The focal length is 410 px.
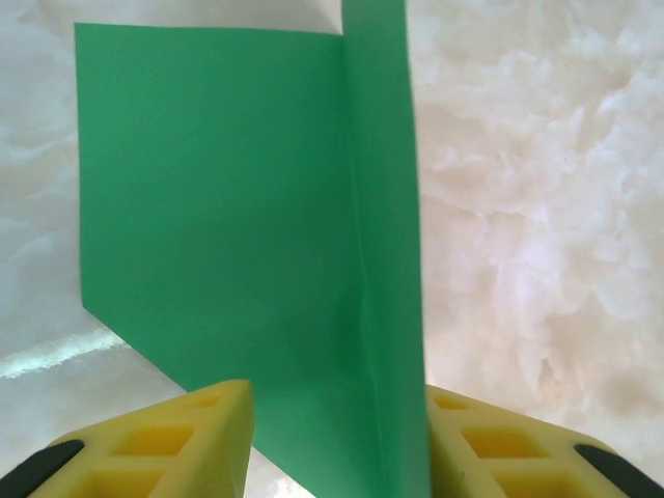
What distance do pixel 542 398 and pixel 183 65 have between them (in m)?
0.191

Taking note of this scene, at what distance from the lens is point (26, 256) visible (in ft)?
0.430

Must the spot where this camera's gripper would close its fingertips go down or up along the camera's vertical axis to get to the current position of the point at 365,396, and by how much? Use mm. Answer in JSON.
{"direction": "down", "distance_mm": 19}

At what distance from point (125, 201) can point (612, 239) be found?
0.202 meters

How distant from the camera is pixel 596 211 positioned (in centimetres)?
18.0

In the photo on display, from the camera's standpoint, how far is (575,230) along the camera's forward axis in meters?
0.177

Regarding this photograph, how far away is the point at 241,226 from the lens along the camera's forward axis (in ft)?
0.480

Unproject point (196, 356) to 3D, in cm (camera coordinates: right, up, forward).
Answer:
(-4.4, -3.6, 14.0)

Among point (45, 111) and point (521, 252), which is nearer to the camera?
point (45, 111)

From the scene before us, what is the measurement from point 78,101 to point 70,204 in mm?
36

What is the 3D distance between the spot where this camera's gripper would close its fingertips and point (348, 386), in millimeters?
57

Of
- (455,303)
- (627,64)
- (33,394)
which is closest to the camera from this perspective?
(33,394)

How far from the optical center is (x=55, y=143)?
0.136 metres

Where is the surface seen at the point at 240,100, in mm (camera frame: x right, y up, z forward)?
(-31, 56, 150)

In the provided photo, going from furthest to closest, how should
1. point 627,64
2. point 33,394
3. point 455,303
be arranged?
point 627,64 → point 455,303 → point 33,394

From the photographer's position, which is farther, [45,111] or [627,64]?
[627,64]

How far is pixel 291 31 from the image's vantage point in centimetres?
15.6

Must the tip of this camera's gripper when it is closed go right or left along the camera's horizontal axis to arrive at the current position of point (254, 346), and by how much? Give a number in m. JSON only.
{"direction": "left", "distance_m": 0.026}

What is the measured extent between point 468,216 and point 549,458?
0.387 ft

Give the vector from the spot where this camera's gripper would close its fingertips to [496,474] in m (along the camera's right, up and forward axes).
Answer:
(0.023, 0.003, -0.036)

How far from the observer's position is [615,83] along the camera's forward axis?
0.188 m

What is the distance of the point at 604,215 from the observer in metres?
0.181

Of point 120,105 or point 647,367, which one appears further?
point 647,367

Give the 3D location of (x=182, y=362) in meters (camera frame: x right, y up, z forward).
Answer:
(-0.049, -0.038, 0.139)

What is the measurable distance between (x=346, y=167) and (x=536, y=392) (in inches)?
4.74

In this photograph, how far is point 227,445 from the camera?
0.073 m
